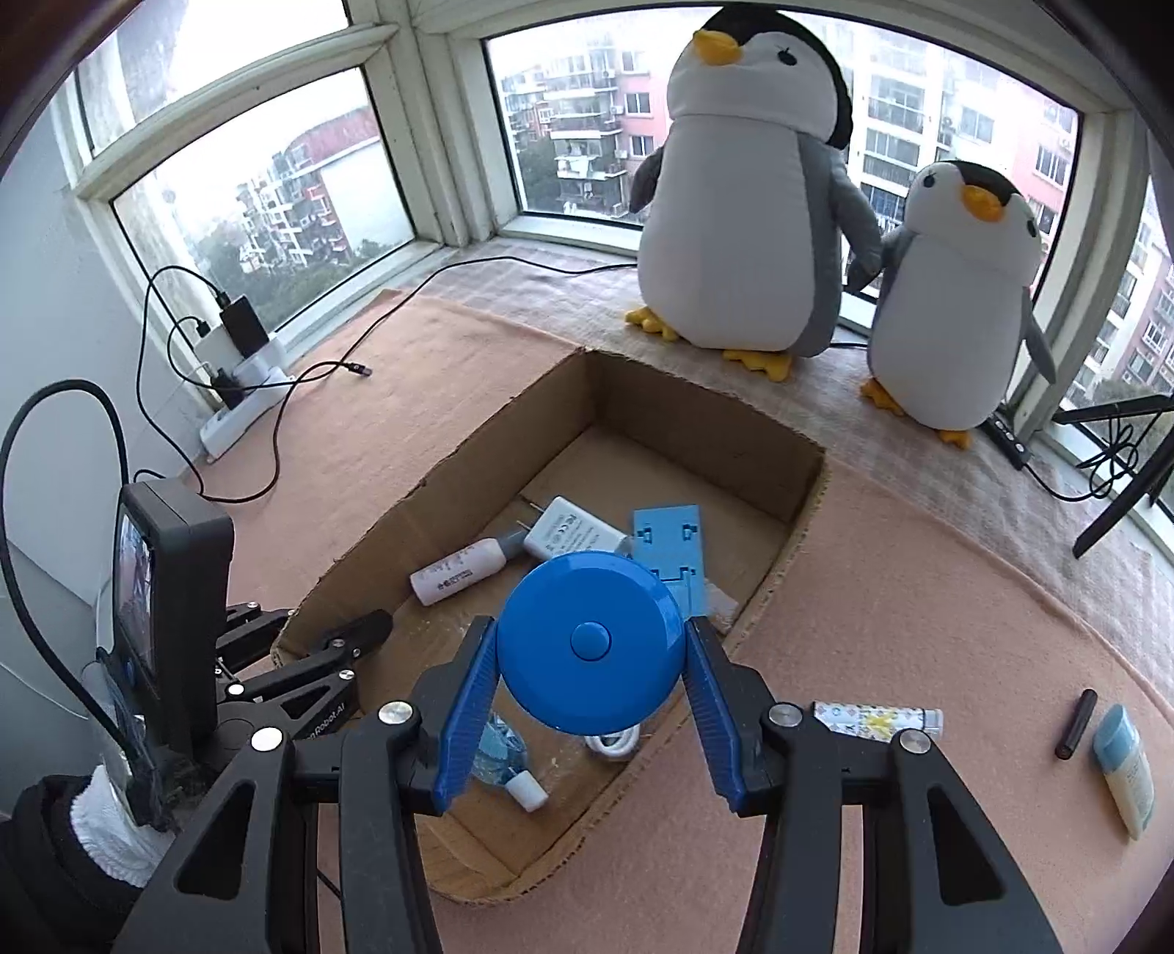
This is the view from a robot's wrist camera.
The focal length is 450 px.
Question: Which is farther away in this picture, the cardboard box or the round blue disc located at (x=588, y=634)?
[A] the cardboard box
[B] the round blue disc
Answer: A

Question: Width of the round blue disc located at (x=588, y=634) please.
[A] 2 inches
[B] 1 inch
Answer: A

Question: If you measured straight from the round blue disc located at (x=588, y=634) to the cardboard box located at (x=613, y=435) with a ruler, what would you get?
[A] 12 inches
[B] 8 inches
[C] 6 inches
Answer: B

